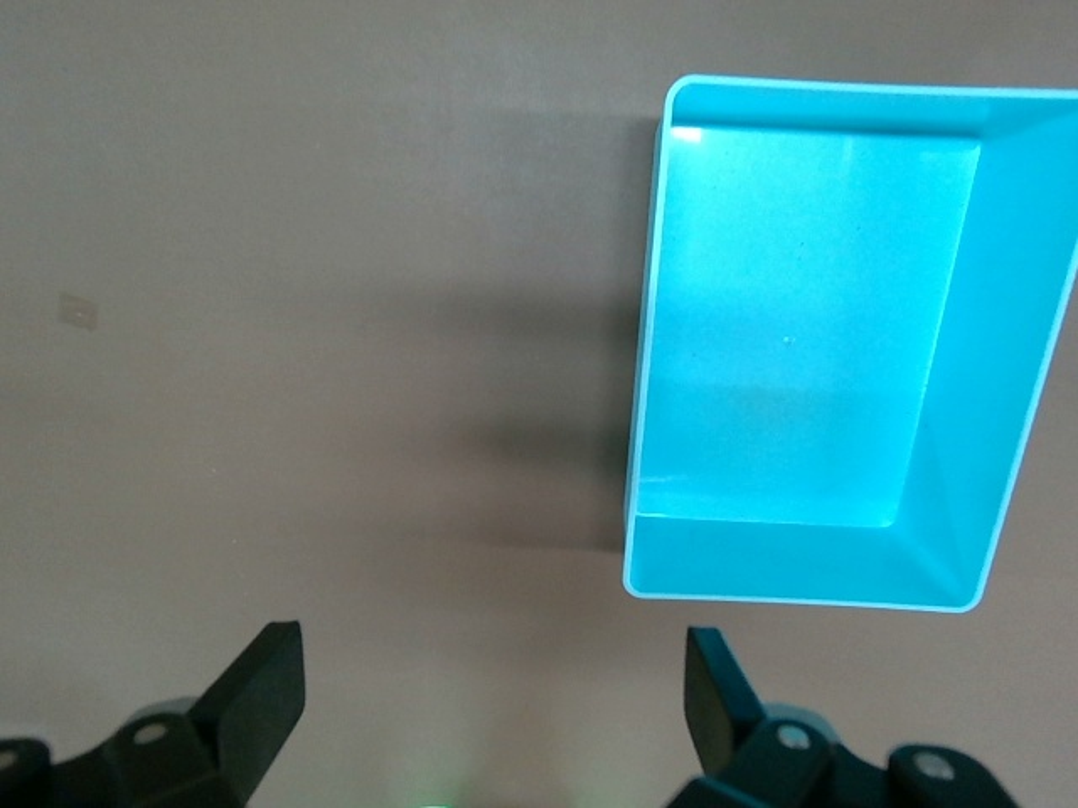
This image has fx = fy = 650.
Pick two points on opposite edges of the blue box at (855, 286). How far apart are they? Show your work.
Actual size ≈ 31.8 cm
Endpoints: (841, 604), (865, 84)
Apparent size = sqrt((865 - 841)^2 + (604 - 84)^2) = 521 px
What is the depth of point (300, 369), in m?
0.502
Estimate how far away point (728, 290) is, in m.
0.474
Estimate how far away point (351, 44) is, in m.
0.435
